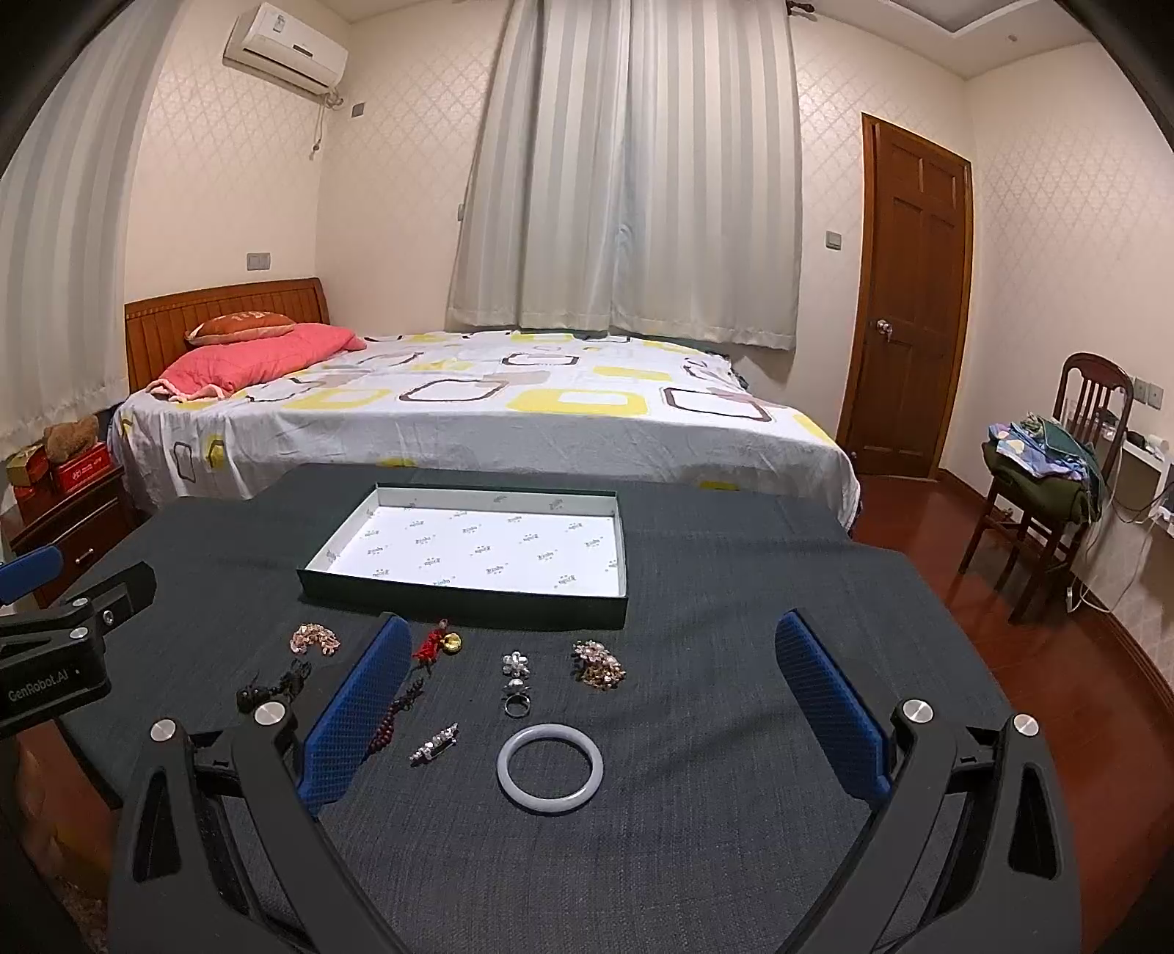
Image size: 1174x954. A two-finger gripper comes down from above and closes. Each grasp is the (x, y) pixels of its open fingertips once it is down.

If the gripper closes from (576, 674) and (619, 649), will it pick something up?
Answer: Yes

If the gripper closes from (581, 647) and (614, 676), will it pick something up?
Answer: No

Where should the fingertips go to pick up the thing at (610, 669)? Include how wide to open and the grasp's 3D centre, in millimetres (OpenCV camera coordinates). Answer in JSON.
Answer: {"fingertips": [[577, 671], [618, 651]], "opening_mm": 41, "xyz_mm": [4, 135, 343]}

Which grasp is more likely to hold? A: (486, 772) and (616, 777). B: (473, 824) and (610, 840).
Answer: A

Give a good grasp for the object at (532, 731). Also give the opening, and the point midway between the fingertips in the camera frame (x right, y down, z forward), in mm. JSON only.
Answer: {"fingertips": [[489, 767], [613, 774]], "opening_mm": 81, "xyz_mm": [-27, 180, 249]}

